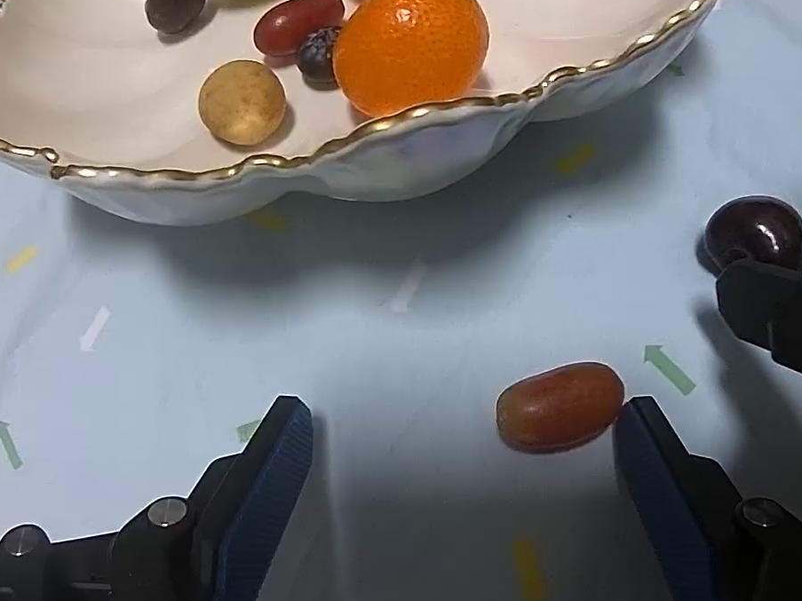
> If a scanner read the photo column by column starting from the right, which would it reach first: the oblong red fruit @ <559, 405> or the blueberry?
the oblong red fruit
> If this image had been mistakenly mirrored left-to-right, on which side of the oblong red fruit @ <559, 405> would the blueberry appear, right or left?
right
